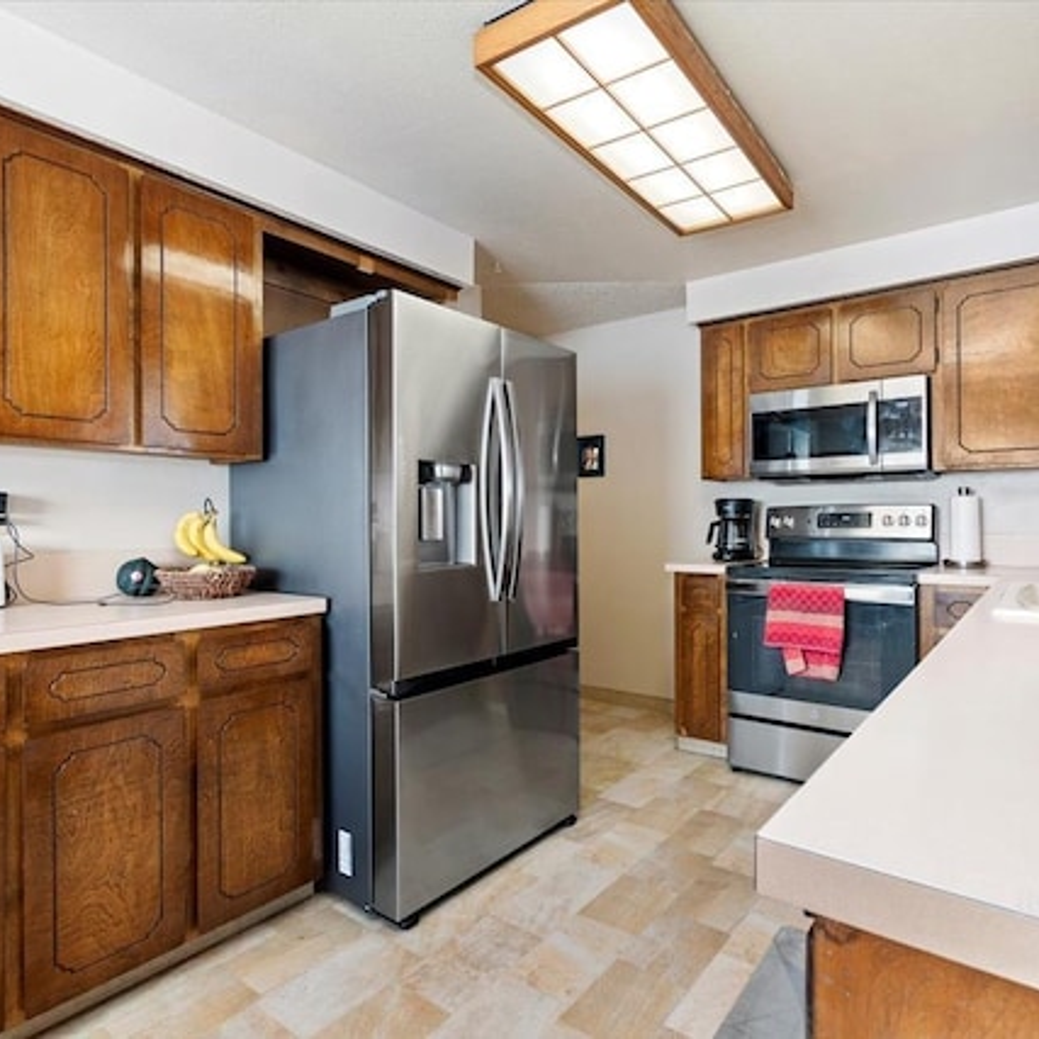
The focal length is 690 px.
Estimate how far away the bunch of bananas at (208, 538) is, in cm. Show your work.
Opposite edges: (206, 498), (246, 564)
Physical size ≈ 25.5 cm
Size in pixels = √((246 − 206)² + (564 − 498)²) = 77 px
Distance = focal length × physical size / size in pixels = 690 × 25.5 / 77 = 228.5 cm
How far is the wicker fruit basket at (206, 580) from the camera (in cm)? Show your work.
Opposite edges: (157, 578), (255, 578)
Physical size ≈ 29.9 cm
Size in pixels = 255 − 157 = 98 px
Distance = focal length × physical size / size in pixels = 690 × 29.9 / 98 = 210.5 cm
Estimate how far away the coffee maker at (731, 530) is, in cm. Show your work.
Opposite edges: (731, 497), (731, 562)
Physical size ≈ 34.6 cm
Size in pixels = 562 − 497 = 65 px
Distance = focal length × physical size / size in pixels = 690 × 34.6 / 65 = 367.3 cm
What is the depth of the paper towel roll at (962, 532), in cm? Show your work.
Opposite edges: (965, 486), (964, 568)
Physical size ≈ 37.8 cm
Size in pixels = √((965 − 964)² + (568 − 486)²) = 82 px
Distance = focal length × physical size / size in pixels = 690 × 37.8 / 82 = 318.1 cm
